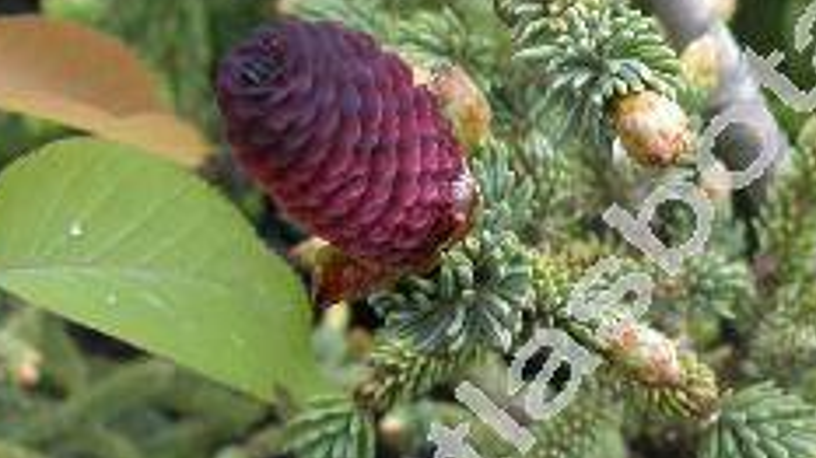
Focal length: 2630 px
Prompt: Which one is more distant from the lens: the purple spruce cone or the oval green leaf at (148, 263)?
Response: the oval green leaf

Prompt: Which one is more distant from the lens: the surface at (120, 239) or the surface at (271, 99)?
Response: the surface at (120, 239)

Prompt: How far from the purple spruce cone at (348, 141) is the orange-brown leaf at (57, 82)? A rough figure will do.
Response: 8 cm

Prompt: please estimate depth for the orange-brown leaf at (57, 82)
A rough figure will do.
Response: 31 cm

